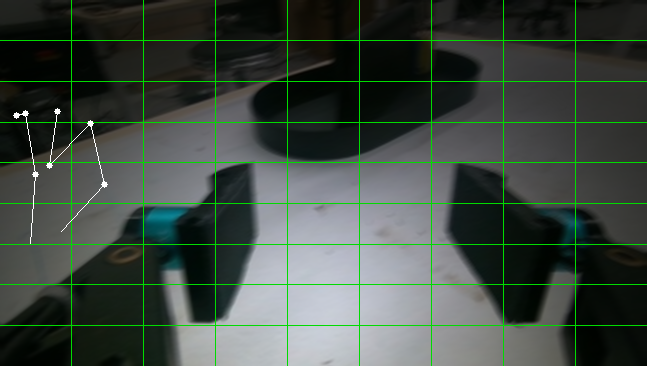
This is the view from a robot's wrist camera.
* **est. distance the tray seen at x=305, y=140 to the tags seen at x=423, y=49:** 24.9 cm.
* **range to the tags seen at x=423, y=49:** 43.3 cm.
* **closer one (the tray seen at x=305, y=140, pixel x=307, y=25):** The tray seen at x=305, y=140.
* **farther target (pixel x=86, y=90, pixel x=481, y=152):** Pixel x=86, y=90.
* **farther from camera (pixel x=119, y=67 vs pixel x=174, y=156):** Pixel x=119, y=67.
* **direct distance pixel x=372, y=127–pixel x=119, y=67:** 167.3 cm.
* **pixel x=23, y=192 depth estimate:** 28.4 cm.
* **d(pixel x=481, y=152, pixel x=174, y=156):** 28.6 cm.
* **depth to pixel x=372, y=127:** 29.5 cm.
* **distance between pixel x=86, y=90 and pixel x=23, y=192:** 232.8 cm.
